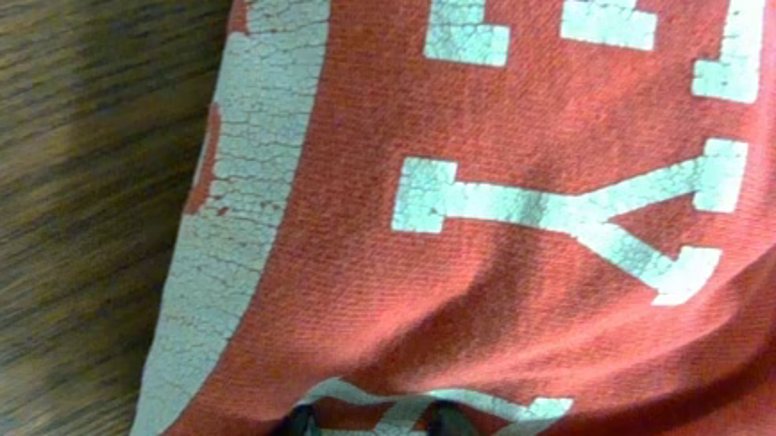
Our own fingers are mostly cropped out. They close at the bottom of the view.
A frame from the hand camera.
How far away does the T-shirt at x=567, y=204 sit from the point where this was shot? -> Somewhere near 7.4 cm.
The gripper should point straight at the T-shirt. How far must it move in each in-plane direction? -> I'd say 2.5 cm right and 4.2 cm up.
